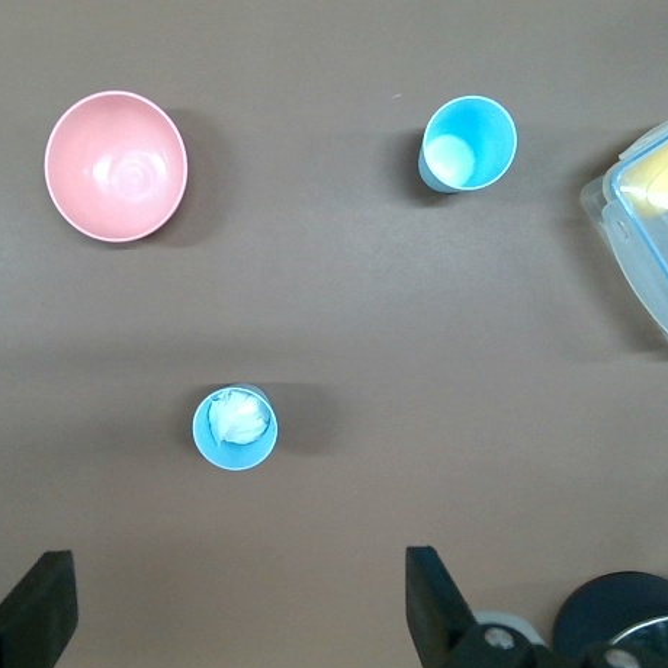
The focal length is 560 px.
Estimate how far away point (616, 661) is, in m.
0.094
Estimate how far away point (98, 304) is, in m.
0.583
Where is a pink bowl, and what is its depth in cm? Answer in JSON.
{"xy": [116, 166], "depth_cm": 55.4}
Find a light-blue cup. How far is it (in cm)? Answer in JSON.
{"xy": [471, 137], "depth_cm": 52.3}
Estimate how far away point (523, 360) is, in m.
0.562
